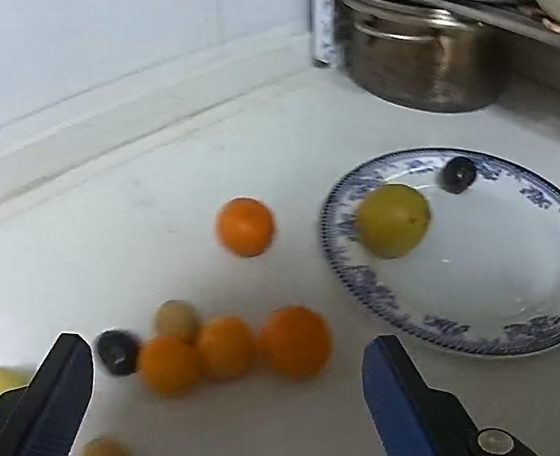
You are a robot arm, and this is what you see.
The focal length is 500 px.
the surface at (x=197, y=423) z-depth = 0.25 m
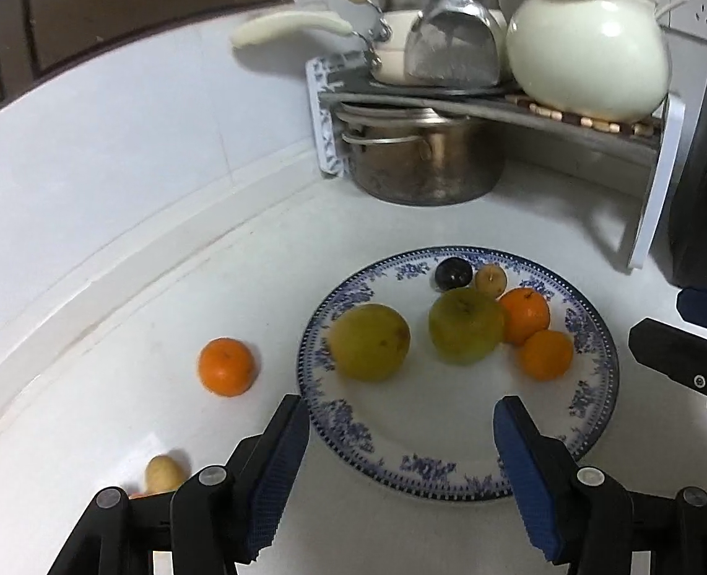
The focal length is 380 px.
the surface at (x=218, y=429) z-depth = 0.23 m
